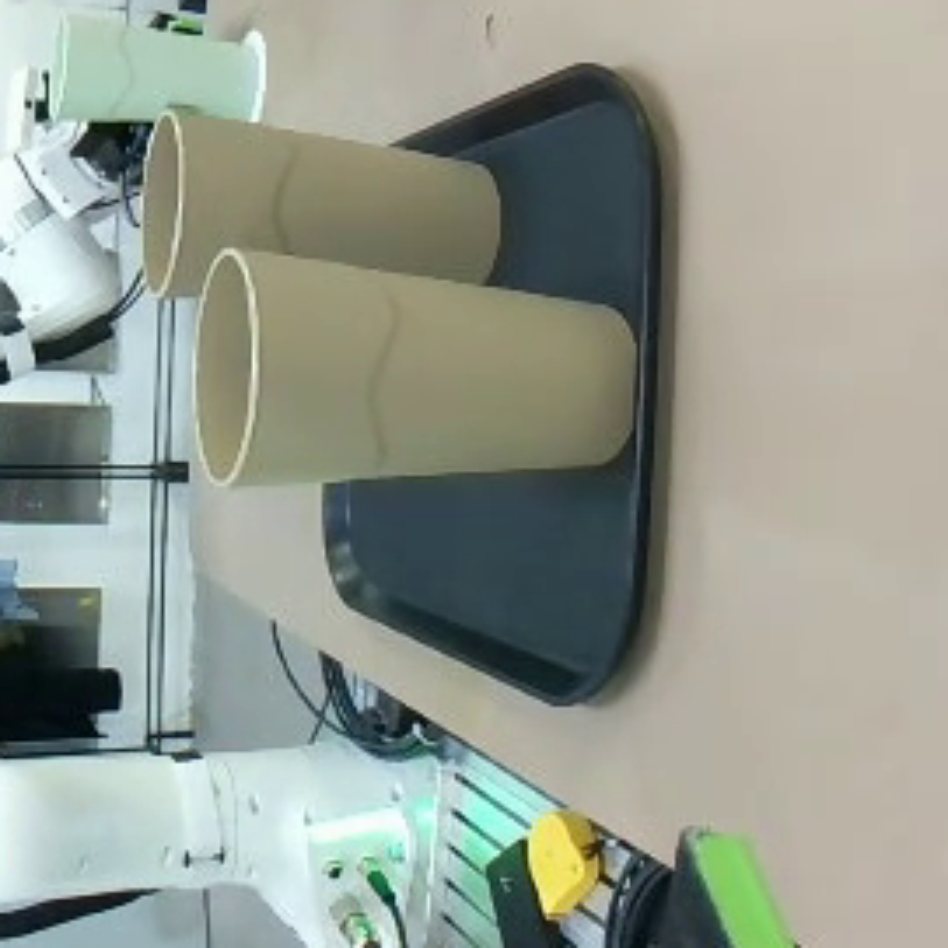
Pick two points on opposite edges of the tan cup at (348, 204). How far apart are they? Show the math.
Physical size ~ 16.8 cm
Endpoints: (145, 204), (498, 204)
Size in pixels = 498 - 145 = 353 px
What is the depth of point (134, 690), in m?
4.452
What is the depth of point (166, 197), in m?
0.602
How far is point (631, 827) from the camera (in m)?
0.480
